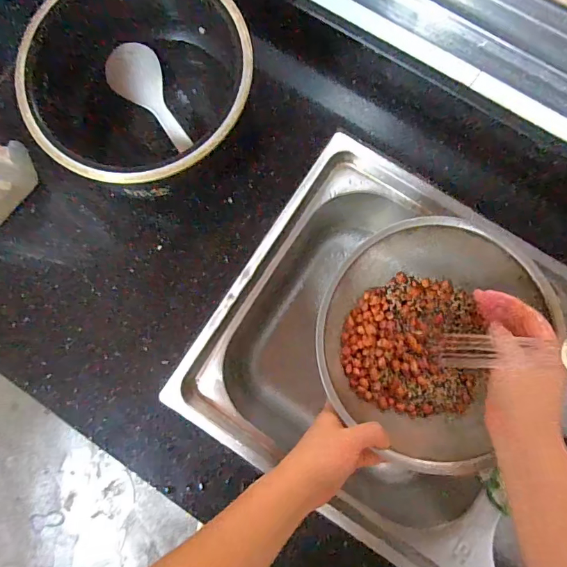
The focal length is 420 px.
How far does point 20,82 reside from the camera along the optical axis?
1.348ft

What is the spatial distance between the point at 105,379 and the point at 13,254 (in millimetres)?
203

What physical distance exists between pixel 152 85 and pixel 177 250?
20.0 cm

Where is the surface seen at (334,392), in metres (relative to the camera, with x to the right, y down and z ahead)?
(0.049, 0.104, 0.410)

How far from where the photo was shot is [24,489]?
1.193 meters

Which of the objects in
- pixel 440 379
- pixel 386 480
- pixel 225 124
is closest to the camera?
pixel 225 124

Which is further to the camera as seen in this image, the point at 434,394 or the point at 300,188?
the point at 300,188

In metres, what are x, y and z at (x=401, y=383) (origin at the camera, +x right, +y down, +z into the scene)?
(0.124, 0.106, 0.453)

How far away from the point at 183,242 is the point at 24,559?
3.846 feet

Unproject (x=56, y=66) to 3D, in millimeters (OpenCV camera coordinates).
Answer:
(-242, -231, 439)

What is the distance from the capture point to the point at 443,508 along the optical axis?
0.497 meters

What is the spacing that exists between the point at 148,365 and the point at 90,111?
0.303 metres

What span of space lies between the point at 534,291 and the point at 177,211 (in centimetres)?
41.2

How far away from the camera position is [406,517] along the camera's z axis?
1.625 feet

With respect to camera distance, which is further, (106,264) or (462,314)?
(106,264)

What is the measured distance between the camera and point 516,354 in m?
0.393

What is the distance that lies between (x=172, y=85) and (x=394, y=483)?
555 mm

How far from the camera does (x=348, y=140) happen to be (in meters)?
0.529

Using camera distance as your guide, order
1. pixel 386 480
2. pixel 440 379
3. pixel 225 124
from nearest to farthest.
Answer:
1. pixel 225 124
2. pixel 440 379
3. pixel 386 480

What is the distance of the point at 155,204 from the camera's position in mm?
522

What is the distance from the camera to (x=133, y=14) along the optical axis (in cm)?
47.8

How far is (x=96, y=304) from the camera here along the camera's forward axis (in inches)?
20.36
